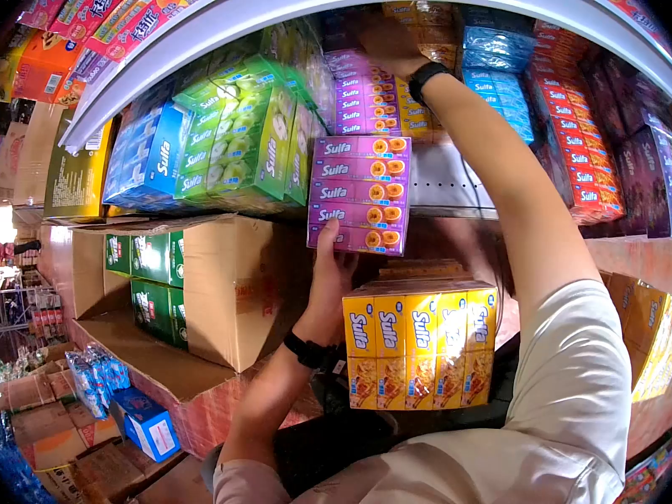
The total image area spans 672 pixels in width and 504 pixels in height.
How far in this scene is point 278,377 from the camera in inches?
12.67

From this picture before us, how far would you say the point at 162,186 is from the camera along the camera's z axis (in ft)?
0.809

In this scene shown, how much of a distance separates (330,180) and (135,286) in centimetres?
48.5

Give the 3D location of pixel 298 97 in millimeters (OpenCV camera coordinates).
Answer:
(-50, -212, 304)

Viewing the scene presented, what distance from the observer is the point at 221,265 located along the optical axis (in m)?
0.345

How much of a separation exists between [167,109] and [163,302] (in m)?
0.358

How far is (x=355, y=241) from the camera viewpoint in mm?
327

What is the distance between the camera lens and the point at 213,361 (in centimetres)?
35.6

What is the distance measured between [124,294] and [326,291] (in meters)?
0.501

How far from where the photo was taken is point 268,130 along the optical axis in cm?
24.7

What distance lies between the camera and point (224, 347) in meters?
0.349

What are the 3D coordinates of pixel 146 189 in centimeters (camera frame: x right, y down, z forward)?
(-21.8, -7.4, 23.2)

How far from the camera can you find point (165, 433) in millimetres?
840

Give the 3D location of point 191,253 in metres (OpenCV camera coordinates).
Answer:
(-0.233, 0.001, 0.369)

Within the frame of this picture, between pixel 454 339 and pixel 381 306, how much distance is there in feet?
0.260

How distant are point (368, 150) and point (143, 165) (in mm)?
275

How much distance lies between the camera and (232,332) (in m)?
0.338
